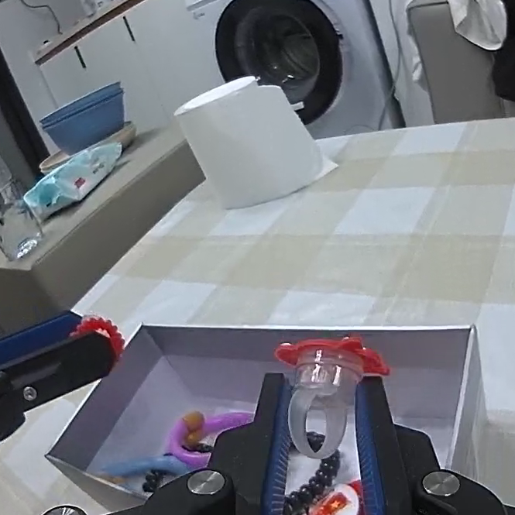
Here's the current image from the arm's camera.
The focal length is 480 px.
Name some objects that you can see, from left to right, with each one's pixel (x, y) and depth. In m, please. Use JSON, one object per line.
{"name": "blue plastic basin", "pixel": [87, 120], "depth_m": 0.694}
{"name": "white paper roll", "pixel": [244, 135], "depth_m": 0.468}

